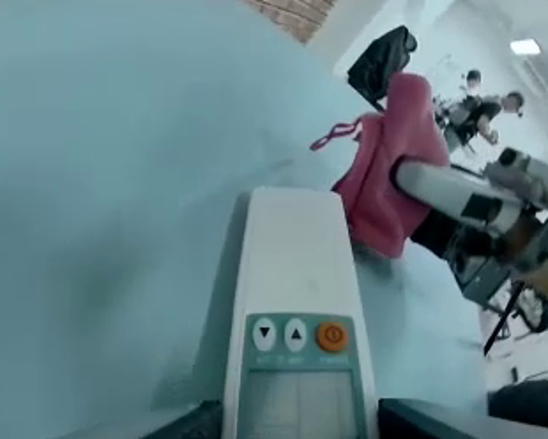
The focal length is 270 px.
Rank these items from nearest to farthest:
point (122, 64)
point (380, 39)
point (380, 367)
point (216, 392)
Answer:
point (216, 392)
point (380, 367)
point (122, 64)
point (380, 39)

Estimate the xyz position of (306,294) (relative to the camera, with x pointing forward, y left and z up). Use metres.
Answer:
(0.100, -0.013, -0.029)

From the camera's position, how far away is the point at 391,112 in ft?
0.562

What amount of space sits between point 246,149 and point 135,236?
4.61 inches

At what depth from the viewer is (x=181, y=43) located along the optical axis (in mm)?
273

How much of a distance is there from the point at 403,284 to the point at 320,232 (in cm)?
15.2

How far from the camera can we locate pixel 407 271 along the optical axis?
240mm

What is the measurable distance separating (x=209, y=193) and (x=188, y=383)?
0.106 meters

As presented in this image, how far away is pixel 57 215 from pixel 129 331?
6.3cm

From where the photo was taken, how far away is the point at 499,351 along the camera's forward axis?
2.280m

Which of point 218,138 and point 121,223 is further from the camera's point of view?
point 218,138

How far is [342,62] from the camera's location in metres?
1.377

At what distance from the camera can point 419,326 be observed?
0.200 meters

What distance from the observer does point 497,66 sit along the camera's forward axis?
3.605 m

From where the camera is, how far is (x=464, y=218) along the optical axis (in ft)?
0.541

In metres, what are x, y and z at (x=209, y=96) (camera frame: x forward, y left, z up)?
(0.231, 0.057, 0.109)

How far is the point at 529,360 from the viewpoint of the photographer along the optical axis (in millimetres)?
2064

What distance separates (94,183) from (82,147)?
0.088ft

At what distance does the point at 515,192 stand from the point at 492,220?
0.030 metres

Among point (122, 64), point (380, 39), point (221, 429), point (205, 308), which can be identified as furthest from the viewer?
point (380, 39)

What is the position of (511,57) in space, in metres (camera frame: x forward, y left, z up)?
(3.423, -4.010, 3.088)

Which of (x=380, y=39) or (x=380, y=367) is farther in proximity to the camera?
(x=380, y=39)

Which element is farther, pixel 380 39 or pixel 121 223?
pixel 380 39
